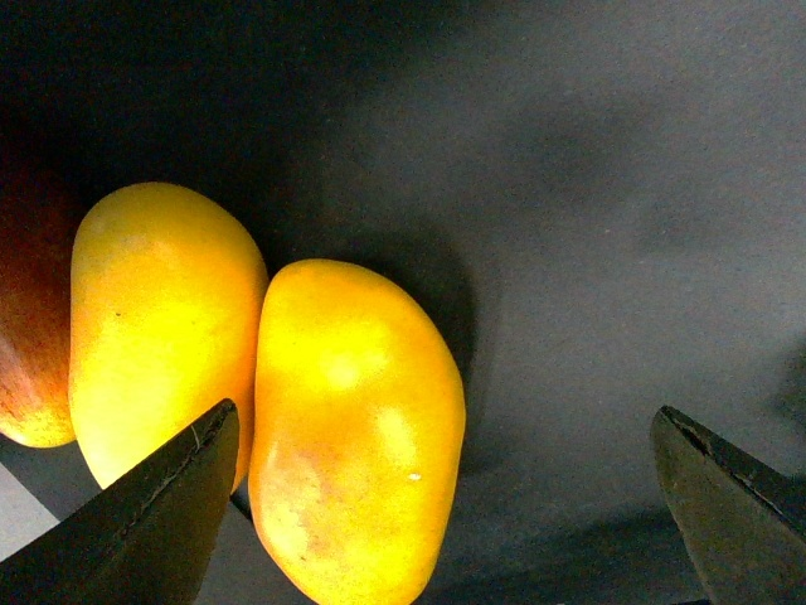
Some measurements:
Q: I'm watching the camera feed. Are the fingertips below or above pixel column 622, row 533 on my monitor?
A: Above.
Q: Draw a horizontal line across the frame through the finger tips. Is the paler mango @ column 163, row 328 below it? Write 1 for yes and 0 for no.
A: 0.
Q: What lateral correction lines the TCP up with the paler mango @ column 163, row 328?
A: 7 centimeters to the left.
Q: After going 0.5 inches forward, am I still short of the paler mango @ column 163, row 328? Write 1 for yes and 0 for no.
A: 1
